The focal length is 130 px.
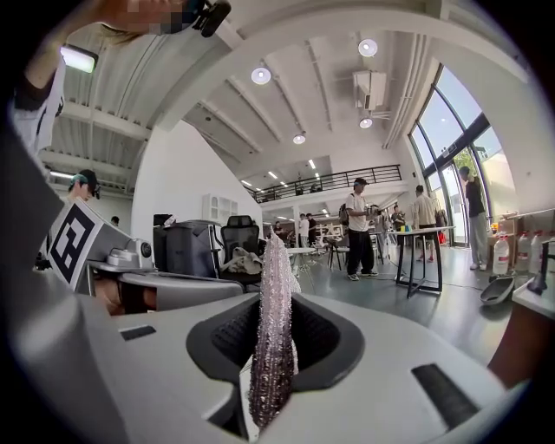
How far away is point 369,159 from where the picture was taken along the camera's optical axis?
468.6cm

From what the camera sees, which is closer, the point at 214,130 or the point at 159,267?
the point at 159,267

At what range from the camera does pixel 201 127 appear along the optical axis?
3942mm

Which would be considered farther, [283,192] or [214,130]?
[283,192]

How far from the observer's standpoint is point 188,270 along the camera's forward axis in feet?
3.80

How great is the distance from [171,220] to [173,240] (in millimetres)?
226

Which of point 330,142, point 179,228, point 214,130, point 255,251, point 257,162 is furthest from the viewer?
point 257,162

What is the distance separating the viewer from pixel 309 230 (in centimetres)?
496.2

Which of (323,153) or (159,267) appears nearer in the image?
(159,267)

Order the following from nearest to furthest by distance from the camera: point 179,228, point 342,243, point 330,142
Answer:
point 179,228 → point 342,243 → point 330,142

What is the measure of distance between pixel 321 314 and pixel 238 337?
2.04 inches

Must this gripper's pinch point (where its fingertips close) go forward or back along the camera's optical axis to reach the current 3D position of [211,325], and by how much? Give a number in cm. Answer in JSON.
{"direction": "back", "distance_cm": 5.8}

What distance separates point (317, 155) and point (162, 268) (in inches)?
249.82

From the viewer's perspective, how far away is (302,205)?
577.5 cm

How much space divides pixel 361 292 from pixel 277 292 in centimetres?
196.1

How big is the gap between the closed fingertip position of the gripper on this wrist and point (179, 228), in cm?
155.6

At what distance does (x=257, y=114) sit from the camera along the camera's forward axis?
4.07 m

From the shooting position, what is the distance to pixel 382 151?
437.1 cm

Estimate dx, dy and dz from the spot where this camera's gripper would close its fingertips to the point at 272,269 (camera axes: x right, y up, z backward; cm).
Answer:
(0.2, 1.8, 0.9)

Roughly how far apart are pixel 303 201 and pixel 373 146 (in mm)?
4054

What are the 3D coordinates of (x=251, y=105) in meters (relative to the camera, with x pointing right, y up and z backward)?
(-0.935, 4.061, -3.509)

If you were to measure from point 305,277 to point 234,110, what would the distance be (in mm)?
5682

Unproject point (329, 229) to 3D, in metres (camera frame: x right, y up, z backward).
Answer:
(2.104, -0.219, -5.226)

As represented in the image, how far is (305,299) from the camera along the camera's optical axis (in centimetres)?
8.3

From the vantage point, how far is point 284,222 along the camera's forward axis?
5723mm

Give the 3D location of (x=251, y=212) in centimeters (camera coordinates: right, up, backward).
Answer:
(-96.1, 38.1, -437.3)

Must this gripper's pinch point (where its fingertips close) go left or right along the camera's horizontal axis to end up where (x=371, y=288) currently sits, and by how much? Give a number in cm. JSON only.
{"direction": "right", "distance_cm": 129.9}
